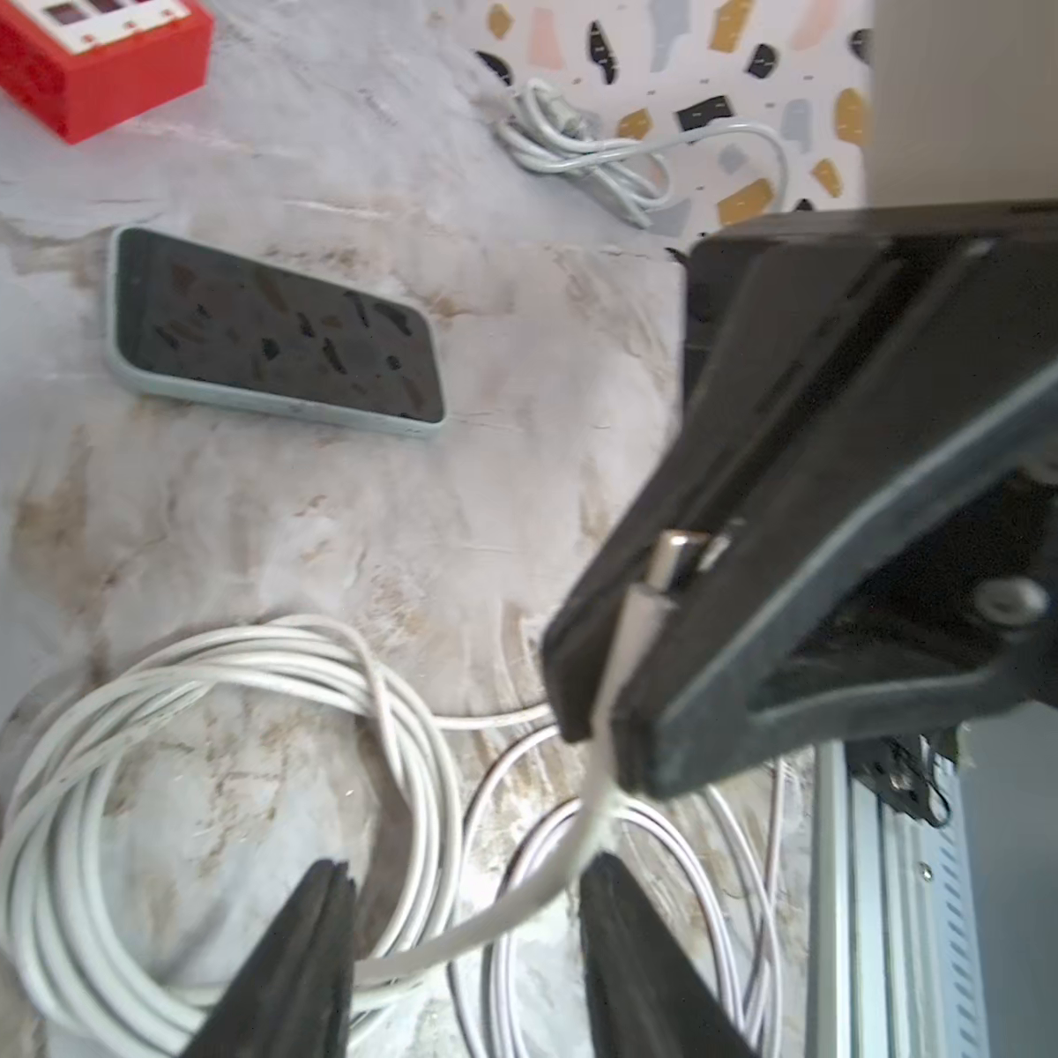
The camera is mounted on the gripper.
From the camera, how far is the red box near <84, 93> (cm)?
The depth is 25.0 cm.

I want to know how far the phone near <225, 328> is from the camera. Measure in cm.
Estimated at 24.9 cm.

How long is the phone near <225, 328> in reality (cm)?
Estimated 14.3 cm.

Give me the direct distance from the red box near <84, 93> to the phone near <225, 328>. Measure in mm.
My estimate is 111 mm.

